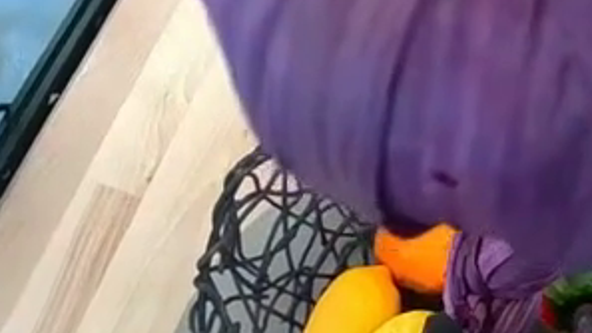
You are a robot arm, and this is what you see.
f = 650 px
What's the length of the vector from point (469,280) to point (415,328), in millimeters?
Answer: 285mm
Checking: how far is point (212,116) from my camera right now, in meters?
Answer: 0.516m
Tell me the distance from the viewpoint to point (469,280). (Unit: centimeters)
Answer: 9.2cm
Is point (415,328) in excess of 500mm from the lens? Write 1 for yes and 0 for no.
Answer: 0
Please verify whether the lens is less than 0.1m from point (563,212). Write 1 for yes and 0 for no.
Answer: 1
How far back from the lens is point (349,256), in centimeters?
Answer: 43.8cm
